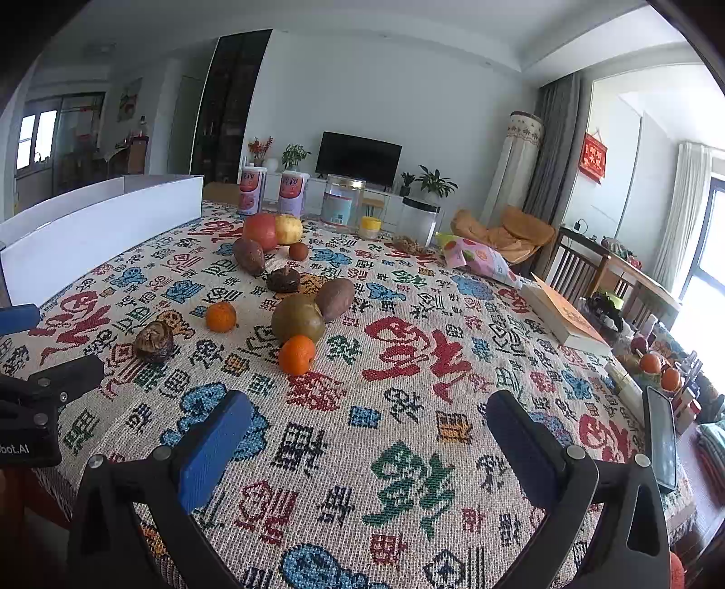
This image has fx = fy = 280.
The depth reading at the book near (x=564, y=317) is 15.4 inches.
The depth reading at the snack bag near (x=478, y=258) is 21.6 inches.
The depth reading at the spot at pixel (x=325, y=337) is 10.9 inches.
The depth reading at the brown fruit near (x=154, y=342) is 7.0 inches.
